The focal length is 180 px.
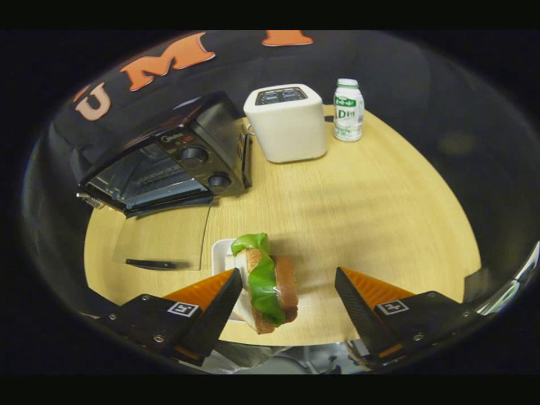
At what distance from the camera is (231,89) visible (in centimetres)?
55.5

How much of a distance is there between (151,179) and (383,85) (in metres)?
0.882

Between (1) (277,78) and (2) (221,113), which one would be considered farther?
(1) (277,78)

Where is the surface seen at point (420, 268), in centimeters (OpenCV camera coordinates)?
(23.5, 11.8, 19.9)

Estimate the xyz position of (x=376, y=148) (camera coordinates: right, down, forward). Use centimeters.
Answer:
(24.4, -14.9, 36.1)

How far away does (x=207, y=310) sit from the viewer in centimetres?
8.1

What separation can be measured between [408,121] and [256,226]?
85.1cm

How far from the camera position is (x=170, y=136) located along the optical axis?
19.7 centimetres

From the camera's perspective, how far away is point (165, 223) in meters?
0.369

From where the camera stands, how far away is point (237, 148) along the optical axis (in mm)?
326

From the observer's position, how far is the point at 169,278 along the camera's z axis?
0.939 ft

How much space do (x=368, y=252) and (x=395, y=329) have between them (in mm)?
221

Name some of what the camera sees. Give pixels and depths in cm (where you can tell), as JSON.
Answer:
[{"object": "small white plate", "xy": [220, 253]}, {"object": "black toaster oven", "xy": [171, 160]}, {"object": "green label", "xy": [348, 109], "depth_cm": 30.2}, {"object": "round wooden table", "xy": [374, 214], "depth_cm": 27.5}, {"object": "dark handle", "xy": [152, 263], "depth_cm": 29.7}, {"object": "white pop-up toaster", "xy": [289, 122], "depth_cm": 27.0}]

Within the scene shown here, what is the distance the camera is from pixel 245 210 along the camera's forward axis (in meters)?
0.337

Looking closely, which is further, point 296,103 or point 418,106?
point 418,106

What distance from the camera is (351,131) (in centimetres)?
35.5

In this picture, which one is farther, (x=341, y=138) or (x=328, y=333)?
(x=341, y=138)

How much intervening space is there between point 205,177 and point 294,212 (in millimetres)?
164
